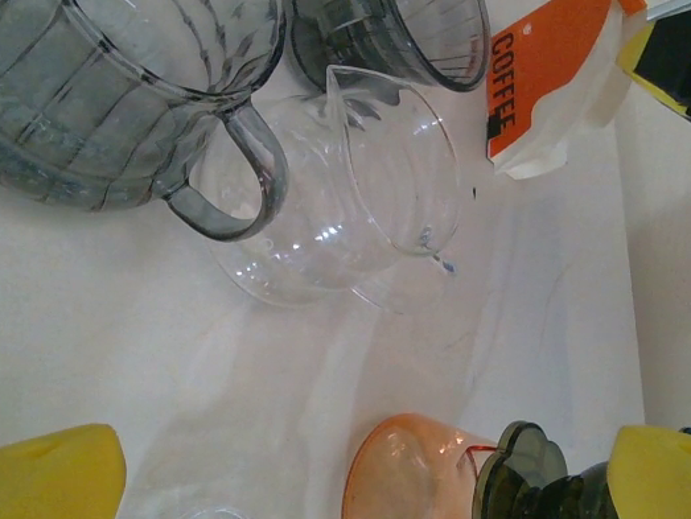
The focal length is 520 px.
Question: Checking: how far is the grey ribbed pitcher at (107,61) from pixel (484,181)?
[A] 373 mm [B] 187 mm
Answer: [A] 373 mm

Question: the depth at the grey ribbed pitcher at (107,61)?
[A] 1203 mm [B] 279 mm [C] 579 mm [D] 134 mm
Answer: [D] 134 mm

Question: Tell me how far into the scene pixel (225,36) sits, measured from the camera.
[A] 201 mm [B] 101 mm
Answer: [A] 201 mm

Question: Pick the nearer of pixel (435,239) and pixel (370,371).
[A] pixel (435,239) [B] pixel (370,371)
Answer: [A] pixel (435,239)

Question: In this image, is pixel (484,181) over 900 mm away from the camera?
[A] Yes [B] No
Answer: [B] No

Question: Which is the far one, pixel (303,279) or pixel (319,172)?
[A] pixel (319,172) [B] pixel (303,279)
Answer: [B] pixel (303,279)

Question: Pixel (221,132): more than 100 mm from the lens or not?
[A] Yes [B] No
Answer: [A] Yes

